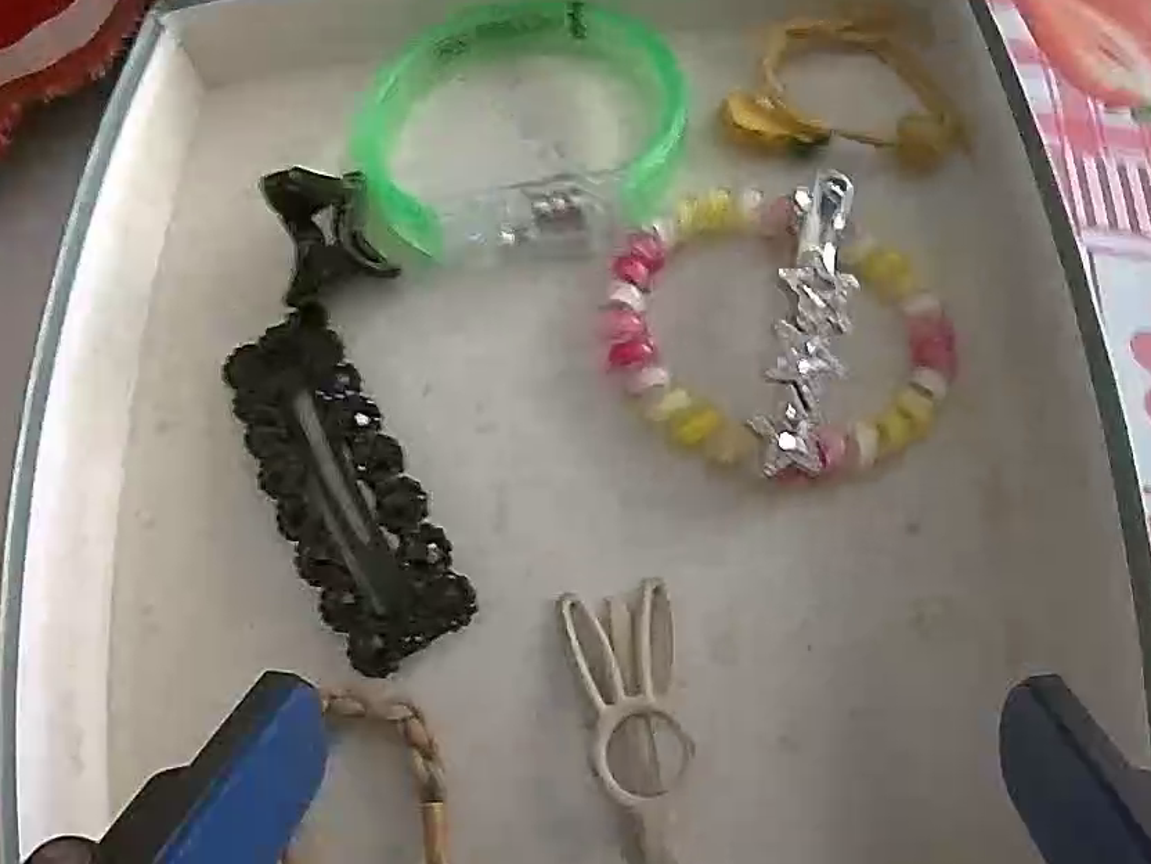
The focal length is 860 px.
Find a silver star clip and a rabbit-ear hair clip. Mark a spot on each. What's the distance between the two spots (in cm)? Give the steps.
Silver star clip: pixel (812, 310), depth ≈ 16.1 cm
Rabbit-ear hair clip: pixel (634, 734), depth ≈ 14.9 cm
Difference across the image ≈ 8.5 cm
Depth difference = 16.1 - 14.9 = 1.2 cm
Straight-line distance = √(difference across the image² + depth difference²) = √(8.5² + 1.2²) = 8.6 cm
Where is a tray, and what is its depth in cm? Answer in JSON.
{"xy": [1097, 381], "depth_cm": 14.4}
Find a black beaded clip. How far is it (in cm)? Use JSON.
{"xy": [350, 492], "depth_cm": 15.6}
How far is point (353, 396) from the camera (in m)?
0.164
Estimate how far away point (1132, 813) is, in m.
0.074
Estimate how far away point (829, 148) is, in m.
0.191
